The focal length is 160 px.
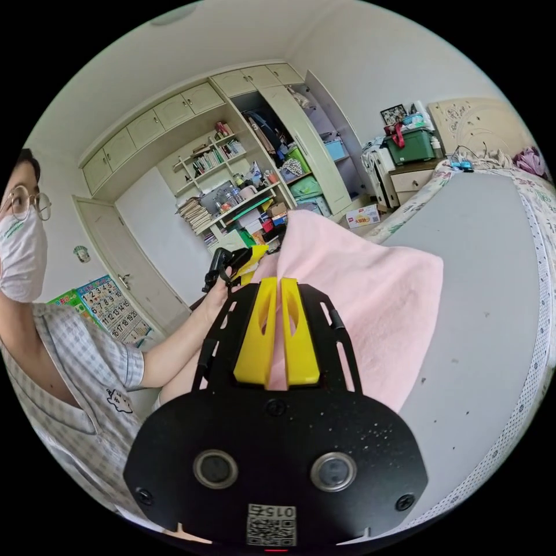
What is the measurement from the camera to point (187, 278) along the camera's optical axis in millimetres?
2343

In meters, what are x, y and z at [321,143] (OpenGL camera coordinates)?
(0.604, 1.847, -1.670)

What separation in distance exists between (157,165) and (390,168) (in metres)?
3.015

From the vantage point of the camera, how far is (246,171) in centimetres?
202.5

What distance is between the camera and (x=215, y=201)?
1851 mm

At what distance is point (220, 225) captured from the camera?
5.951ft

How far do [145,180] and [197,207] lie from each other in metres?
1.199

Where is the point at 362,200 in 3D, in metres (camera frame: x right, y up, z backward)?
(1.288, 1.224, -2.060)

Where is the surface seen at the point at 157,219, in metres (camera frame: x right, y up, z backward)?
(-1.736, 0.920, -1.906)

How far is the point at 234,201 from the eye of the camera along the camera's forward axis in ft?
5.712

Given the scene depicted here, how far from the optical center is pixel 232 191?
172.8 cm

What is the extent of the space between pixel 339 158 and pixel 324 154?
0.263 meters

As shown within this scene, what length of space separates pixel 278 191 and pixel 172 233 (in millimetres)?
1623

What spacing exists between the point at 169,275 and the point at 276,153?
7.588 feet

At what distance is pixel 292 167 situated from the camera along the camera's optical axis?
1741 mm

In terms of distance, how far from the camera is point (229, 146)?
176.6 centimetres

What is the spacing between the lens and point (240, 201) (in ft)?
5.743

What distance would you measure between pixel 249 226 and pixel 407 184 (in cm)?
186.4
